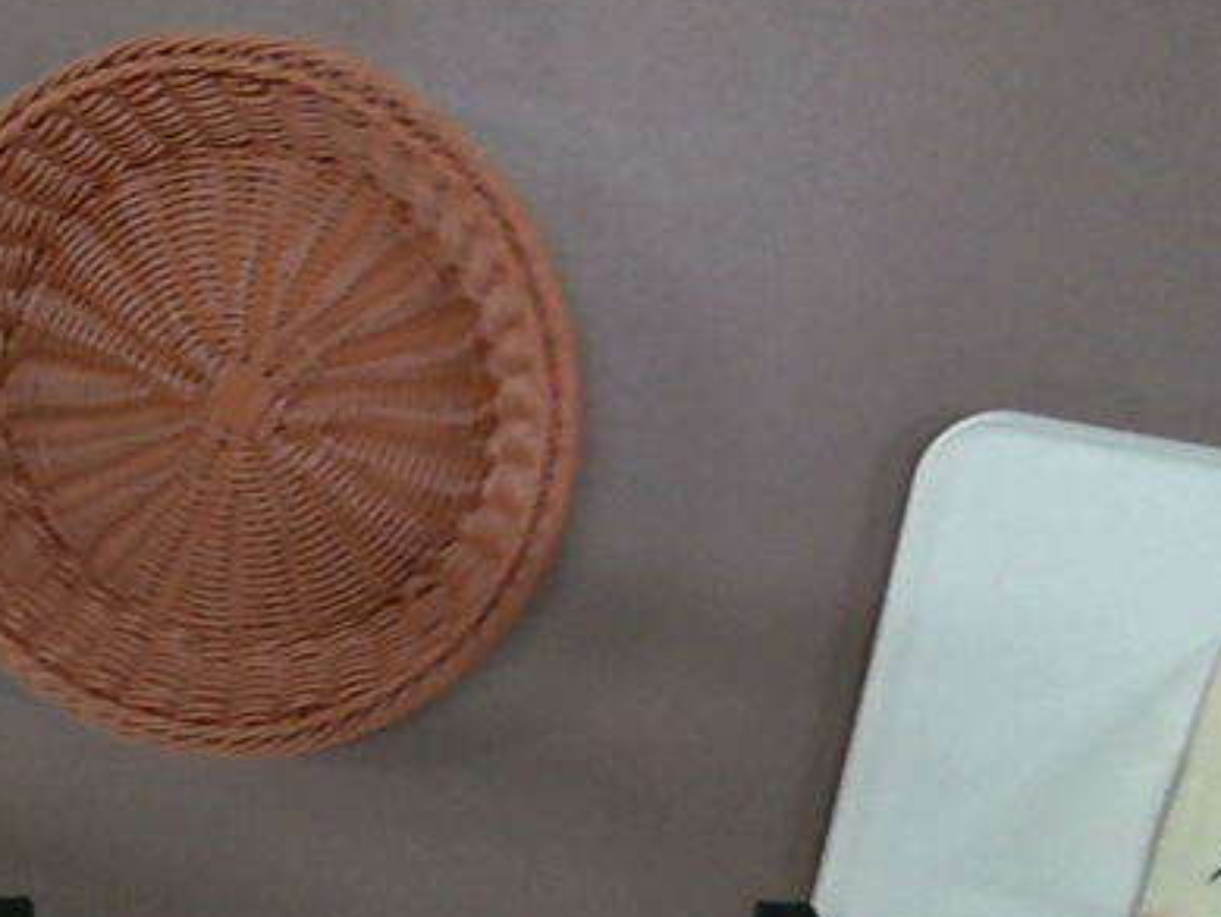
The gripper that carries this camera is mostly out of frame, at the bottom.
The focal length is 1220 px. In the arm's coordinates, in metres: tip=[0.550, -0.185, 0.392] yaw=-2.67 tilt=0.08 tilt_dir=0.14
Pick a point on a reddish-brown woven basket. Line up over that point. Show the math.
Reddish-brown woven basket: pixel (224, 390)
Going straight down, the gripper lands at: (520, 539)
Error right in the image ≈ -0.132 m
Error up in the image ≈ 0.058 m
Image right, in the arm's axes = (cos(yaw), sin(yaw)) = (cos(-2.67), sin(-2.67)) = (-0.891, -0.454)
Image up, in the arm's axes = (-sin(yaw), cos(yaw)) = (0.454, -0.891)
Move = error right * image right + error up * image up = -0.132 * (-0.891, -0.454) + 0.058 * (0.454, -0.891) = (0.144, 0.008) m
Goal = tip + move = (0.550, -0.185) + (0.144, 0.008) = (0.694, -0.177) m
Distance to move = sqrt(0.144^2 + 0.008^2) = 0.144 m
Lined up before the move (within 0.02 m)? 0.144 >= 0.02, so no
